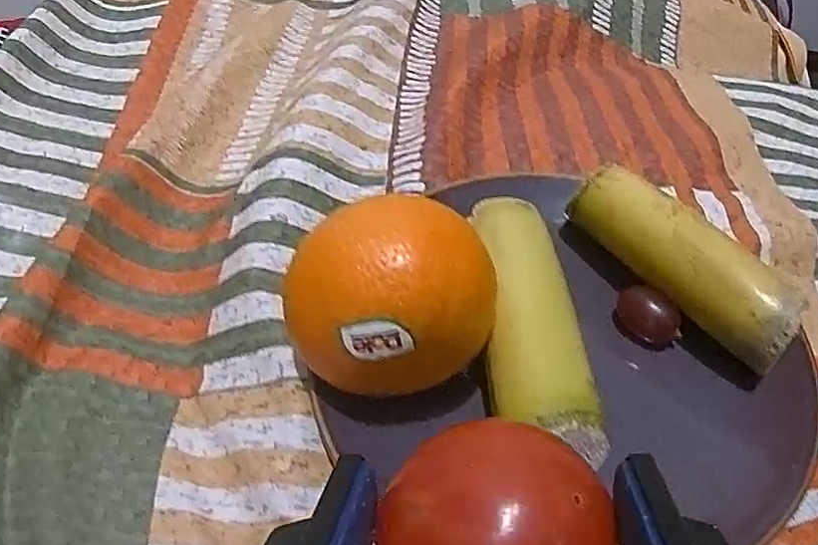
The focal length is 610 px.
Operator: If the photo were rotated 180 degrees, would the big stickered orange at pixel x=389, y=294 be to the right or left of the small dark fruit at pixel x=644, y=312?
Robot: Right.
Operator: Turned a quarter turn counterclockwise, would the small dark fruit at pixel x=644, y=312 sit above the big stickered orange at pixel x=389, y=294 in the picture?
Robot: Yes.
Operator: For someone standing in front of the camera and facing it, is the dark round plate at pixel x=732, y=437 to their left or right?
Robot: Left.
